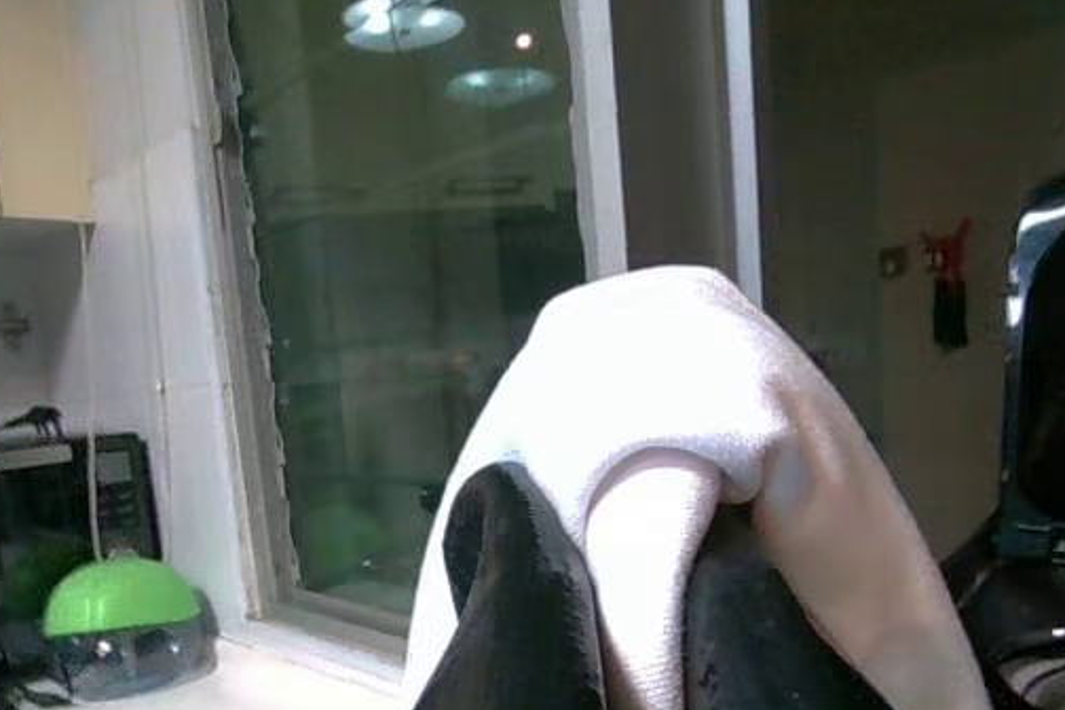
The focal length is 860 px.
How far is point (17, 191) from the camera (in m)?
1.217
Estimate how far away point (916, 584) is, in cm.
10.1
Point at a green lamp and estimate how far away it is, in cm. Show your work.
Pixel: (125, 611)
Edges: (107, 561), (141, 692)
Apparent size = sqrt((141 - 107)^2 + (692 - 561)^2) = 135 px
Actual size: about 16.1 cm
Depth = focal length * actual size / apparent size = 860 * 16.1 / 135 = 102.6 cm
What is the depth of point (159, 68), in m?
1.059
